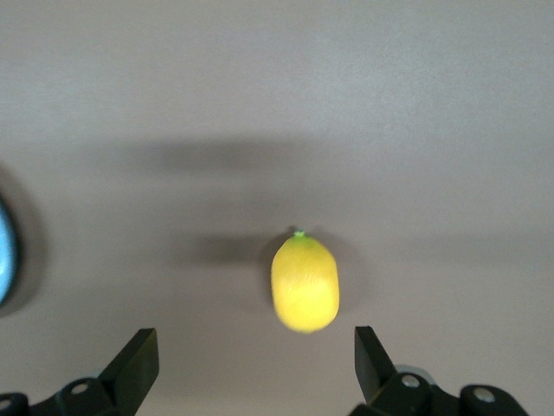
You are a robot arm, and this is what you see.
[INFO] further back: the spot at [339, 393] or the spot at [309, 128]: spot at [339, 393]
[INFO] distance from camera to the spot at [458, 121] (centimetres): 28.6
[INFO] the lemon at [305, 282] observed depth (centimetres): 26.9
[INFO] viewer distance to the spot at [37, 114] (centimetres): 31.0
[INFO] depth to the spot at [360, 208] (centimetres): 31.0
[INFO] the spot at [299, 107] distance from lens (centimetres): 29.3
[INFO] depth to the spot at [505, 188] (centimetres): 29.6
[INFO] range the lemon at [305, 282] to the spot at [458, 121] (centimetres): 19.0
